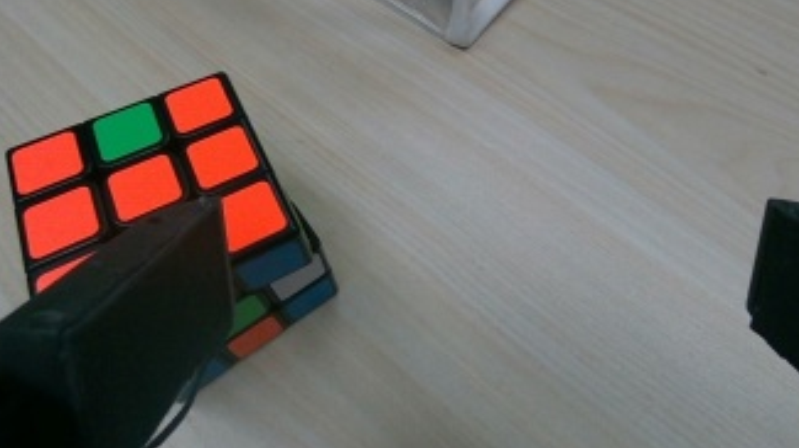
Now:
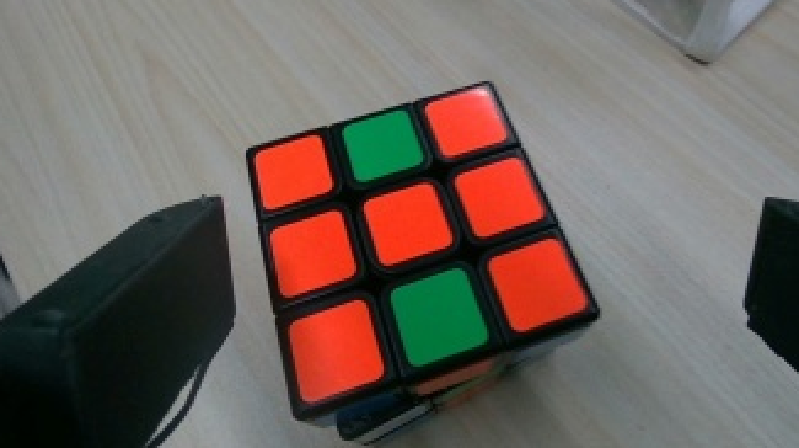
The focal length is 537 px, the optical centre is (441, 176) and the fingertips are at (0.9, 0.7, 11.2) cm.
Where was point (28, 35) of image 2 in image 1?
out of view
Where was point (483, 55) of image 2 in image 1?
[276, 64]
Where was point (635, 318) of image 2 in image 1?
[405, 258]
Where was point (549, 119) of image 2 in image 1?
[333, 110]
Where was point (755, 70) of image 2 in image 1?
[505, 49]
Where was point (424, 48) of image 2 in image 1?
[222, 64]
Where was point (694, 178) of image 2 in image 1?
[454, 140]
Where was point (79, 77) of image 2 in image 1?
out of view
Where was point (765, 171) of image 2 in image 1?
[511, 126]
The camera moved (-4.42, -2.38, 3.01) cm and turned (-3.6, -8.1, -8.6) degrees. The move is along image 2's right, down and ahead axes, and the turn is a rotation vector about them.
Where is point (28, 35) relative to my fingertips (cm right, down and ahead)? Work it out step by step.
Same point in image 1: out of view, so can't triangulate
Depth ≈ 20.4 cm
Right of the camera ≈ -15.9 cm
Down from the camera ≈ -5.4 cm
From the fingertips = (right, down, depth) - fingertips = (-15.9, -5.4, 20.4) - (0.9, 0.7, 11.2) = (-16.8, -6.1, 9.2) cm
Would closing now pinch that exact spot? no
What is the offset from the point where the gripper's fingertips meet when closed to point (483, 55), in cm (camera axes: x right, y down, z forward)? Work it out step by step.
Same point in image 1: (276, 64)
Lens distortion: small
Without the rotation = (276, 64) rotated by (3.6, 8.1, 8.6) degrees = (374, 15)
Parallax in x = 374 - 483 = -109 px
Pixels from centre = 374 - 441 = -67 px
Depth = (focal length × move right - pixels from centre × move ahead) / parallax = (537 × (-4.42) - (-67) × 3.01) / (-109) = (-2373.54 - (-201.67)) / (-109) = -2171.87 / (-109) = 19.9 cm
Right of the camera = (x - centre x) × depth / focal length = (483 - 441) × 19.9 / 537 = 1.6 cm
Down from the camera = (y - centre y) × depth / focal length = (55 - 176) × 19.9 / 537 = -4.5 cm
From the fingertips = (right, down, depth) - fingertips = (1.6, -4.5, 19.9) - (0.9, 0.7, 11.2) = (0.7, -5.2, 8.7) cm
Would closing now pinch that exact spot? no
